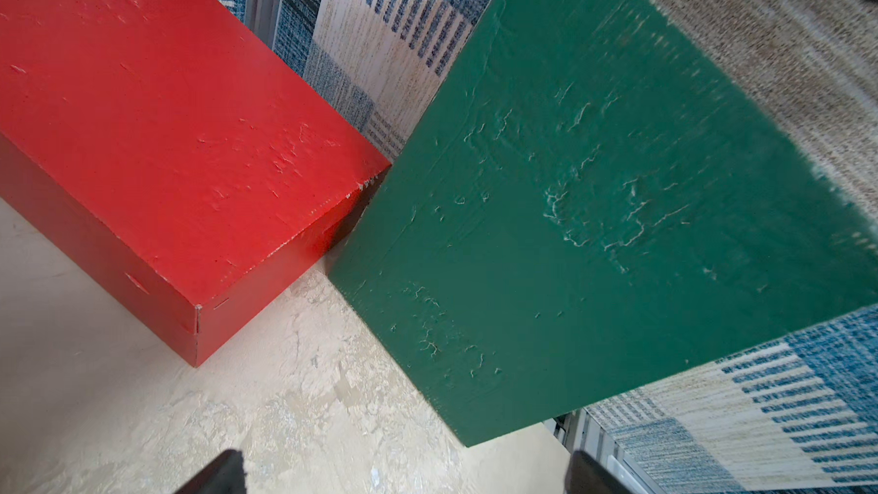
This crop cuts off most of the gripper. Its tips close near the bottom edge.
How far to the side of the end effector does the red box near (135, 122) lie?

7.7in left

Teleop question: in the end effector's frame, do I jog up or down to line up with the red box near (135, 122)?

up

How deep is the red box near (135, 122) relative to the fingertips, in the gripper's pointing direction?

7.7in

